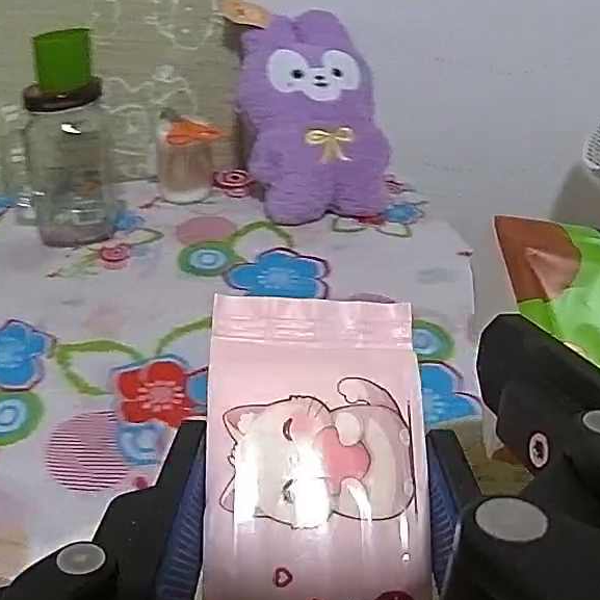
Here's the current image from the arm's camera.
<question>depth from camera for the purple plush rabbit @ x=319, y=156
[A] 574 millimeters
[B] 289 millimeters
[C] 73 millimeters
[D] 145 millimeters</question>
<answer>A</answer>
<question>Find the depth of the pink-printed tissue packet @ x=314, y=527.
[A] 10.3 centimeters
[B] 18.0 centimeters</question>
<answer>A</answer>
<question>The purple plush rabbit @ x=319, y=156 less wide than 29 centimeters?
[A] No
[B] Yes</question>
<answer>B</answer>
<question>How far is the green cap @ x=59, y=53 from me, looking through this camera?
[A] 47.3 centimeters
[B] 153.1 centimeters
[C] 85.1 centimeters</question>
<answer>A</answer>
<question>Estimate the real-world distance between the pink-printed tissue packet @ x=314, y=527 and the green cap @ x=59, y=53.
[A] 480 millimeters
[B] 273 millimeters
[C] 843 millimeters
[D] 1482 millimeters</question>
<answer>A</answer>
